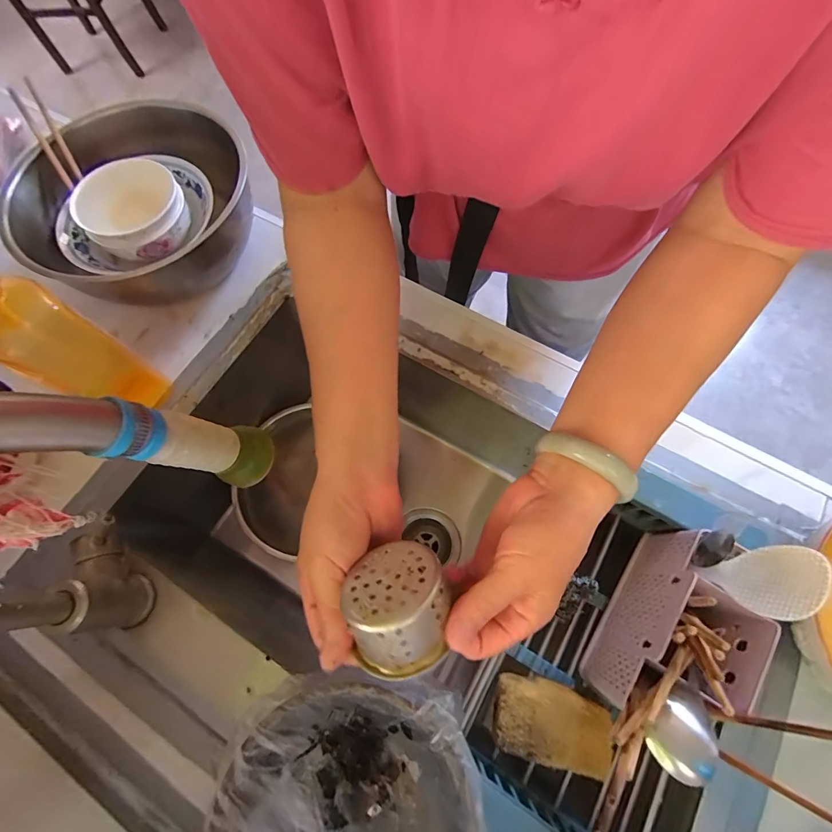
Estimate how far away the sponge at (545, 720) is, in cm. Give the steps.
Edge pixels: (493, 708), (612, 740)
Actual span ≈ 12.2 cm
Span in the image = √((612 − 493)² + (740 − 708)²) = 123 px
Focal length ≈ 400 px
Distance from the camera = focal length × actual span ÷ span in the image = 400 × 12.2 ÷ 123 = 39.7 cm
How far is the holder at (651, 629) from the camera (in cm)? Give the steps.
Edge pixels: (592, 635), (780, 635)
Actual span ≈ 18.2 cm
Span in the image = 780 − 592 = 188 px
Distance from the camera = focal length × actual span ÷ span in the image = 400 × 18.2 ÷ 188 = 38.7 cm
